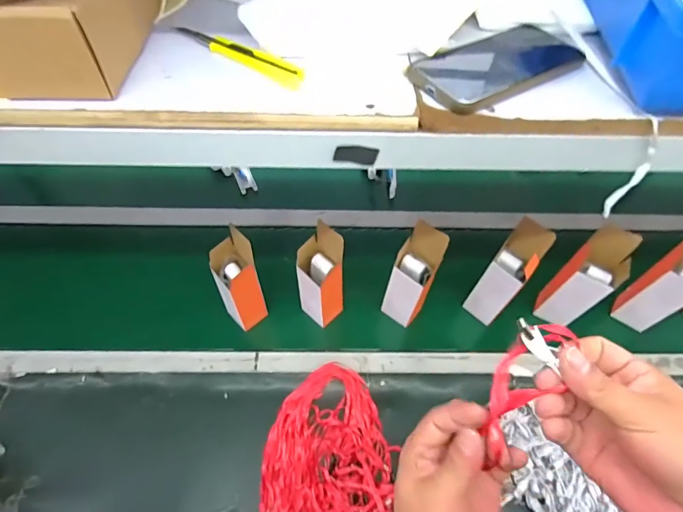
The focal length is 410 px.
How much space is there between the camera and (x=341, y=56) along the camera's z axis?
38.1 cm

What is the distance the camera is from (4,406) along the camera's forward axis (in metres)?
0.713

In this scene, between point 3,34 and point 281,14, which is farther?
point 281,14

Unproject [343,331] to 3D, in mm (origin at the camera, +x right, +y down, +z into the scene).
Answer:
(6, 177, 963)

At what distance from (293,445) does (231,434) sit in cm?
11.4

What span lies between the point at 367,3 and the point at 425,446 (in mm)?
391

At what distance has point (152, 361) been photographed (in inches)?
29.87

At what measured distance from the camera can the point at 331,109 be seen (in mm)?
335

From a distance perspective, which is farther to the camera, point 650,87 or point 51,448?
point 51,448

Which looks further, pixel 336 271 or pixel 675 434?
pixel 336 271

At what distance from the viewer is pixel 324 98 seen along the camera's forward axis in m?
0.347

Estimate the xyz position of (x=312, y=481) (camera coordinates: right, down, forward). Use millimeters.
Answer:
(-46, 357, 648)

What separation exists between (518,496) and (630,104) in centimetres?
58.4

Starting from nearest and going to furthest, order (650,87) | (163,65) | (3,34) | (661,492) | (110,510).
(661,492)
(3,34)
(650,87)
(163,65)
(110,510)

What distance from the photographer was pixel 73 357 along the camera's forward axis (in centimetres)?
74.7

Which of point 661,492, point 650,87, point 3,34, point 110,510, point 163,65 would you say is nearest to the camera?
point 661,492

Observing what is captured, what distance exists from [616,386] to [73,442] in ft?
2.609

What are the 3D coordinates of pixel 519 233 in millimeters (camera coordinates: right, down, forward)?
(307, -38, 705)

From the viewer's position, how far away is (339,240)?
0.653m

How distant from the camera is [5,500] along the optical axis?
2.122ft

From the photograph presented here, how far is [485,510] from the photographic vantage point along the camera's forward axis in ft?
1.068

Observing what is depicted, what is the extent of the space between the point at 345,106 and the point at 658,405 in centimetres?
30.3

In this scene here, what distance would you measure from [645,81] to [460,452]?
32.1 cm
